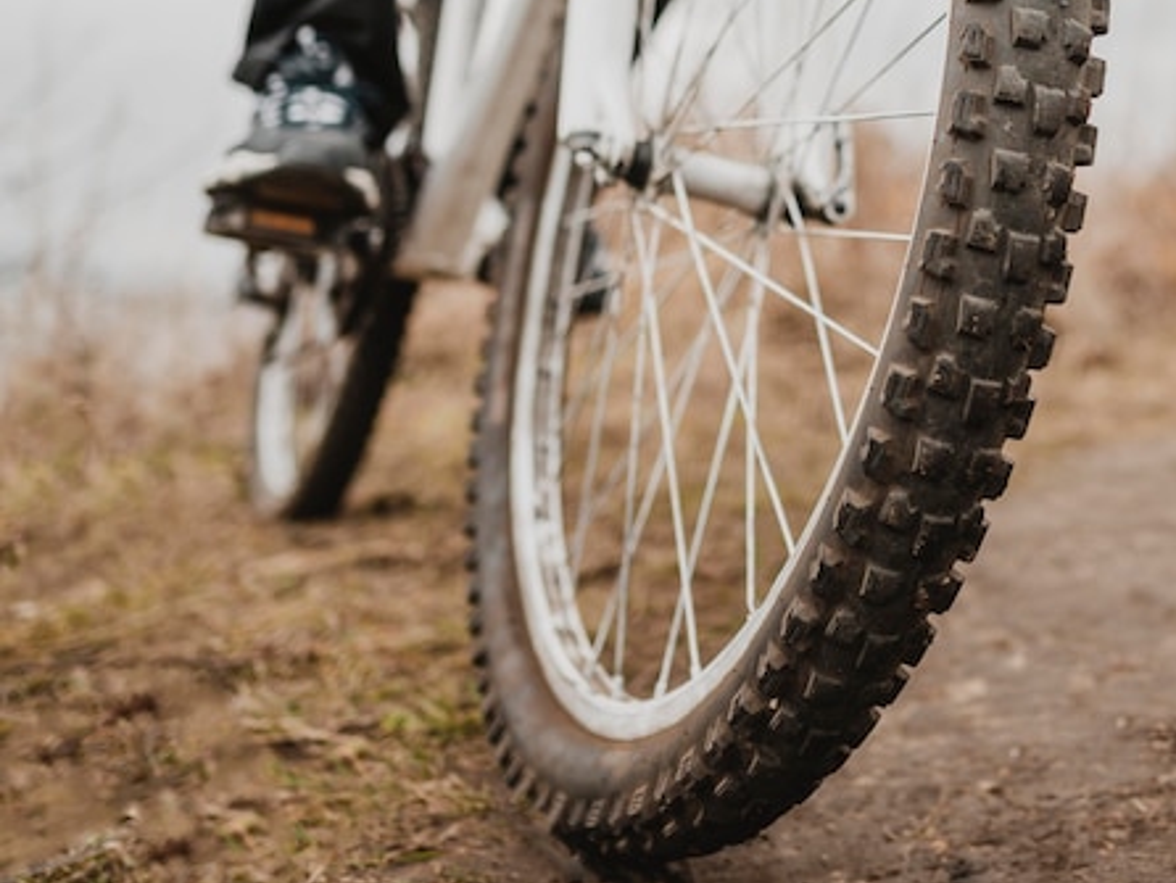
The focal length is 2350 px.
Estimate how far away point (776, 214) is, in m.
1.34
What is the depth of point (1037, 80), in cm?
103.1
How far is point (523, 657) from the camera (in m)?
1.29
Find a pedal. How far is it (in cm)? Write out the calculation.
Pixel: (278, 225)
Edge pixels: (206, 217), (359, 227)
Size in the image = sqrt((359 - 206)^2 + (227 - 217)^2) = 153 px
Real size ≈ 10.2 cm
Depth = focal length * real size / size in the image = 2350 * 10.2 / 153 = 156.7 cm
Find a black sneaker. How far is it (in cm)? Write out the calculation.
Pixel: (301, 151)
Edge pixels: (262, 241), (344, 56)
Size in the image = sqrt((344 - 262)^2 + (241 - 56)^2) = 202 px
Real size ≈ 13.2 cm
Depth = focal length * real size / size in the image = 2350 * 13.2 / 202 = 153.6 cm
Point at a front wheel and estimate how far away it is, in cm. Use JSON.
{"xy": [800, 227], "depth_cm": 127.1}
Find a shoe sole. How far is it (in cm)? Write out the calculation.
Pixel: (288, 201)
Edge pixels: (212, 206), (378, 196)
Size in the image = sqrt((378 - 212)^2 + (206 - 196)^2) = 166 px
Real size ≈ 11.0 cm
Depth = focal length * real size / size in the image = 2350 * 11.0 / 166 = 155.7 cm
